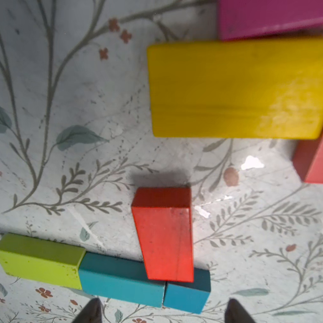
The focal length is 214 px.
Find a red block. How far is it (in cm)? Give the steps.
Position in the image: (164, 233)
Edge pixels: (138, 236), (192, 234)
Apparent span = √((192 - 138)² + (236 - 234)²) = 54 px
Real span ≈ 3.0 cm
Distance from the camera = focal length · real span / apparent span = 214 · 3.0 / 54 = 11.9 cm
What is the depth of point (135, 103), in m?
0.09
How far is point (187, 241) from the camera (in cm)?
11.7
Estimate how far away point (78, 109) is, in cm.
9.9
